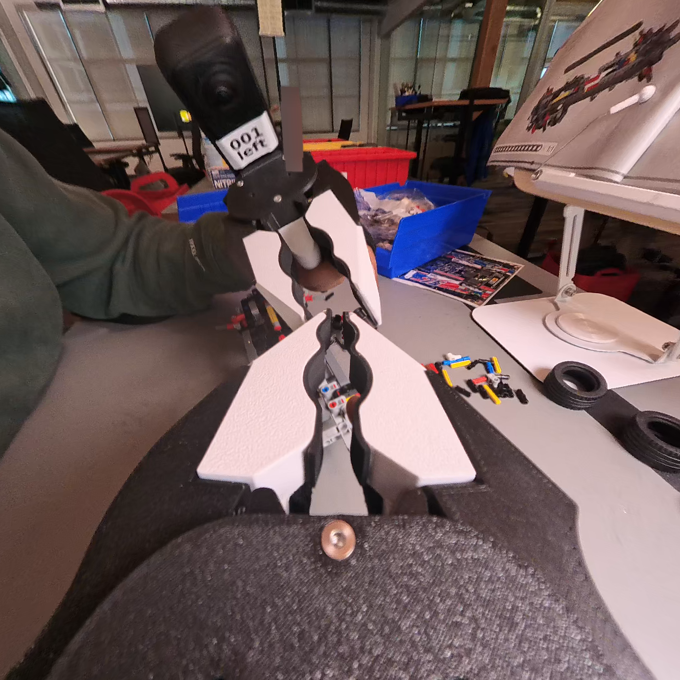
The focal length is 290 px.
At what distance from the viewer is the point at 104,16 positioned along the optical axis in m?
4.498

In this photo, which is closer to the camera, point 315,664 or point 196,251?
point 315,664

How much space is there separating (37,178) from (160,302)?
6.21 inches

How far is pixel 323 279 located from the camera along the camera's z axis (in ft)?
0.828

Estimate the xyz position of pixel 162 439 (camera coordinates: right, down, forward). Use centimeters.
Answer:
(-4.5, 2.5, 7.2)

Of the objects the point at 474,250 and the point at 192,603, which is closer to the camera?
the point at 192,603

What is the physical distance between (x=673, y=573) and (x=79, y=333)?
1.998ft

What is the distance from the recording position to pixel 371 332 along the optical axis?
0.115 metres

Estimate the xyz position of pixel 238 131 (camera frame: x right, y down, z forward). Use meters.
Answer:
(-0.067, -0.137, 0.188)

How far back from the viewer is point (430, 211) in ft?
1.490

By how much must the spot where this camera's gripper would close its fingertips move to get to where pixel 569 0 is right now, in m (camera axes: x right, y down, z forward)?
(3.195, -4.715, 3.822)

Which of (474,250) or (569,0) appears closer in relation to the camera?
(474,250)

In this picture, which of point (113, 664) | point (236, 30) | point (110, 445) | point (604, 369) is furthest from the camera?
point (604, 369)

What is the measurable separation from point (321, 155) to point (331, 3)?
6.767 metres

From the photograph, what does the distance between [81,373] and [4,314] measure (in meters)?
0.093

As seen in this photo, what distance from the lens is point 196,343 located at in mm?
360

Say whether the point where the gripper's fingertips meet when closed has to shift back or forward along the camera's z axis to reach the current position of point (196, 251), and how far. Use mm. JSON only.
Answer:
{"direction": "forward", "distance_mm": 184}

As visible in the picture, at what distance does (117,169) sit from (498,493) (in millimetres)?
5121

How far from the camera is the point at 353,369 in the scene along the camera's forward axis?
0.109 metres

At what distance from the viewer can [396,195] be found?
60.8 cm

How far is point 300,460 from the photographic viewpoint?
68 mm

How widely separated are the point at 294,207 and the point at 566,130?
325 millimetres

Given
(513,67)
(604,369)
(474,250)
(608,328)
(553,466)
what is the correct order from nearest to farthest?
(553,466)
(604,369)
(608,328)
(474,250)
(513,67)

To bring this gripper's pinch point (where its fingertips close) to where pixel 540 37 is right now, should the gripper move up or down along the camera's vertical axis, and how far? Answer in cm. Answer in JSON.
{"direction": "up", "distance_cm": 433.2}

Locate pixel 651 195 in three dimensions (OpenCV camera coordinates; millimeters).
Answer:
(241, -112, 221)

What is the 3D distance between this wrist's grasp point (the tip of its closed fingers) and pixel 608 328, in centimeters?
37.5

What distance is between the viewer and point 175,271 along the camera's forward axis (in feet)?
1.138
